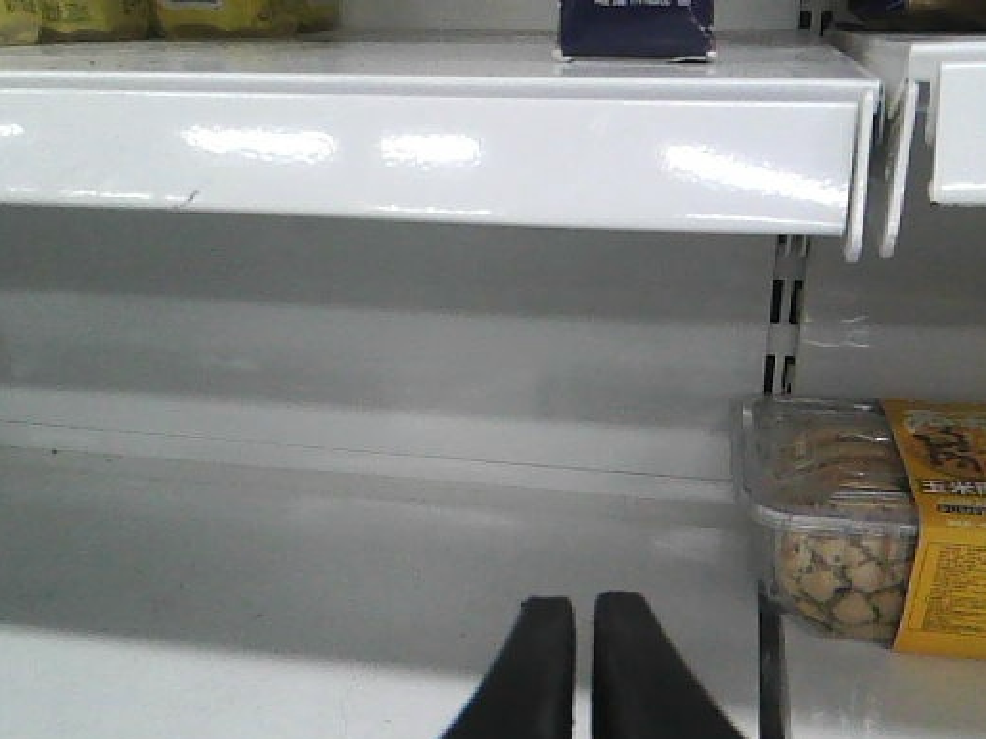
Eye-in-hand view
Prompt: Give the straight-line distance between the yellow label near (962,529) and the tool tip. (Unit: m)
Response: About 0.365 m straight-line.

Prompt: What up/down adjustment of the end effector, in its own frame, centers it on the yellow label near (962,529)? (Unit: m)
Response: You'd move 0.131 m down.

